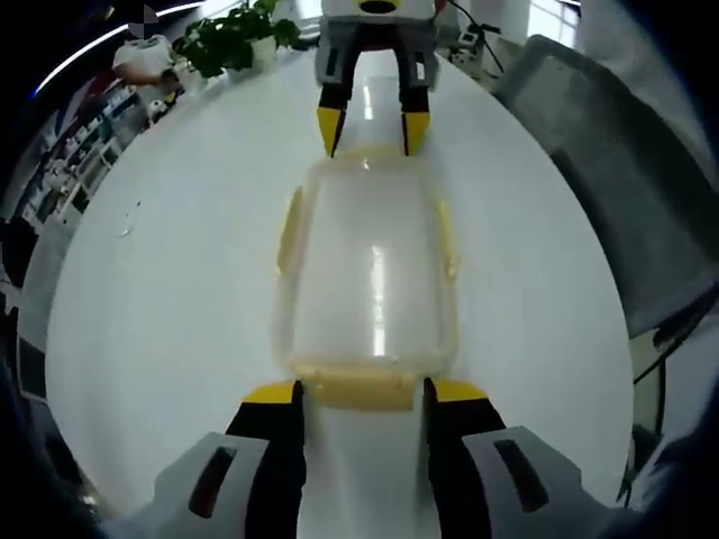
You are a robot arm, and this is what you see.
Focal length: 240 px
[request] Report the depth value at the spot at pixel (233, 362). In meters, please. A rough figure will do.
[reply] 0.14
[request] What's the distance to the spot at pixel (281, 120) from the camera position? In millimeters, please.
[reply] 272
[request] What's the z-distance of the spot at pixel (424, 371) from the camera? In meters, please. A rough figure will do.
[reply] 0.13
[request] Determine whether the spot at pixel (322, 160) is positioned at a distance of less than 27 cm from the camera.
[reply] yes
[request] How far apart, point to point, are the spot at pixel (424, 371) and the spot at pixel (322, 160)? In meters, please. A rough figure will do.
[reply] 0.20
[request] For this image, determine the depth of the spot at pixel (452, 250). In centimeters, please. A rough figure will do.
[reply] 16
